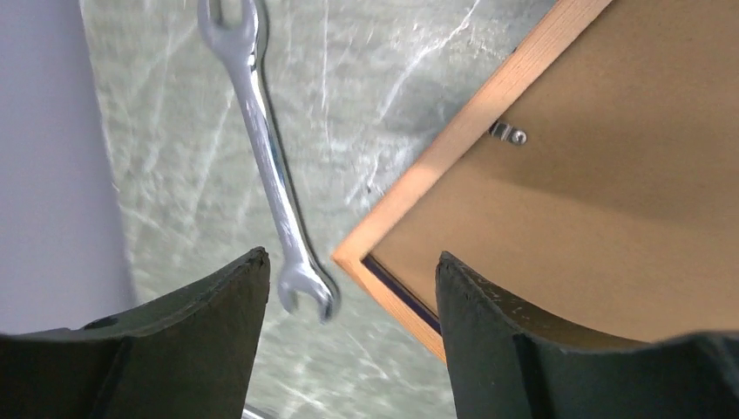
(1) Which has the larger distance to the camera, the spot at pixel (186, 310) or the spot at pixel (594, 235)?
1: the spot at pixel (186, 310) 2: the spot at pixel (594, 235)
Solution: 2: the spot at pixel (594, 235)
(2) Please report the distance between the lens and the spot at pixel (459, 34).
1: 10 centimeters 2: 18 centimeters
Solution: 2: 18 centimeters
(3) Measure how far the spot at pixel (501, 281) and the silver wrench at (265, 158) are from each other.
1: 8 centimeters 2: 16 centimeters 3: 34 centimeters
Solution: 2: 16 centimeters
